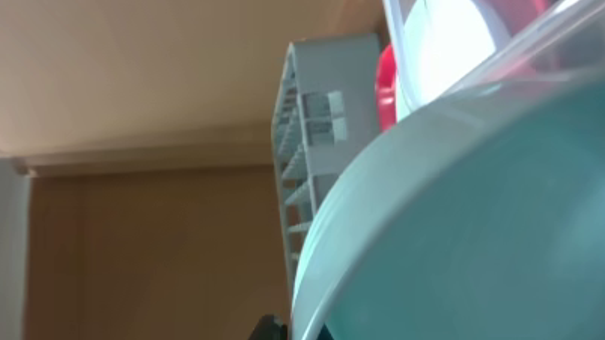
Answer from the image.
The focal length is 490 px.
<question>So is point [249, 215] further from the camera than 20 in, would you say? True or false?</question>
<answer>true</answer>
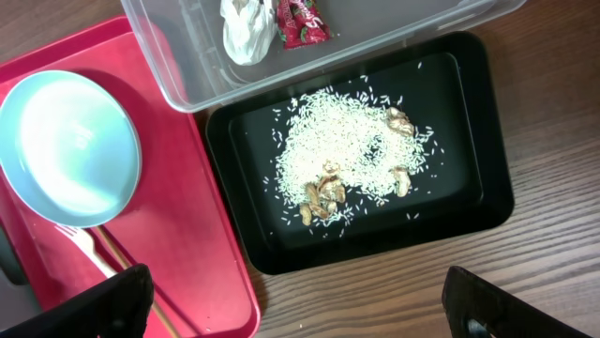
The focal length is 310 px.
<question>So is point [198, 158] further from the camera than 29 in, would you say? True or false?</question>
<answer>false</answer>
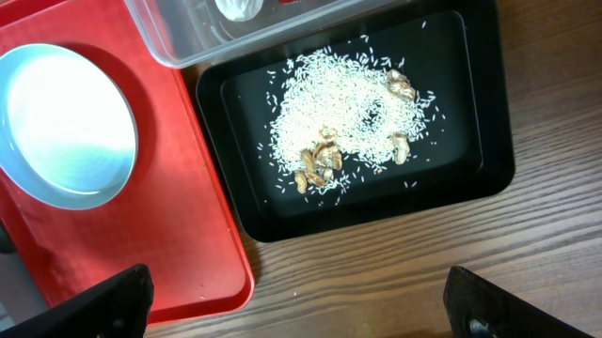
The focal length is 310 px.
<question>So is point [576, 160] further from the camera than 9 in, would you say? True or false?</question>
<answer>true</answer>
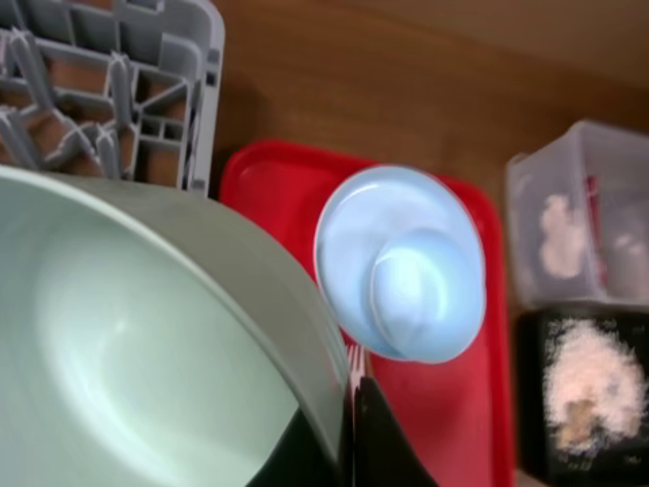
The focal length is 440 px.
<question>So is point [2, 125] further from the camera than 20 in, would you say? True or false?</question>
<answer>false</answer>
